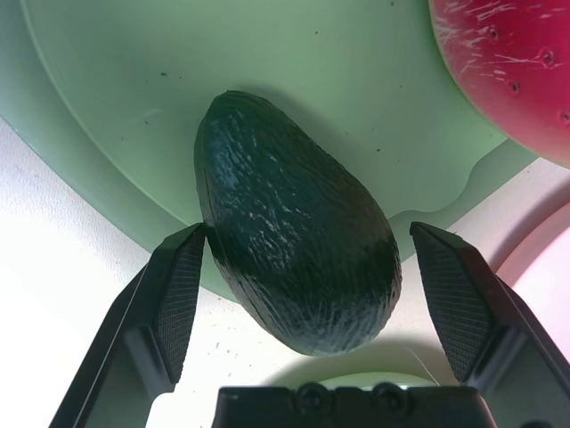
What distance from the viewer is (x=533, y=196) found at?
0.18 m

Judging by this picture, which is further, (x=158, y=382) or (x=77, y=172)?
(x=77, y=172)

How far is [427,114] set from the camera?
0.15m

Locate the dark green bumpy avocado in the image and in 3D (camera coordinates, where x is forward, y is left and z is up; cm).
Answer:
(294, 234), at (9.9, -0.4, -0.6)

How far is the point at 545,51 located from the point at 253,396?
122 millimetres

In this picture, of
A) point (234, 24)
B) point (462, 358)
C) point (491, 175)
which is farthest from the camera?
point (491, 175)

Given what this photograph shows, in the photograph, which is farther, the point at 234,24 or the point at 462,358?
the point at 234,24

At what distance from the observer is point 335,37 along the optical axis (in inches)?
5.11

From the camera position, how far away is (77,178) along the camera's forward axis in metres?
0.13

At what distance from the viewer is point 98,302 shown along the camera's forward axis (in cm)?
15.2

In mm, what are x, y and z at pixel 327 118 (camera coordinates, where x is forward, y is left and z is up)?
(140, -19, 38)

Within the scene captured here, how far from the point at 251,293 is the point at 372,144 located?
3.24 inches

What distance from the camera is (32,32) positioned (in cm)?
11.2

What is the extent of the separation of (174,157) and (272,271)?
64 mm

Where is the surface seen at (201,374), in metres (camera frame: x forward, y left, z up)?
(0.176, 0.040, -0.081)

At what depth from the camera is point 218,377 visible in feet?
0.59

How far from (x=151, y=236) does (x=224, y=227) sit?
5.4 centimetres

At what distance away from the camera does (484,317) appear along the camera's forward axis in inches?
3.05
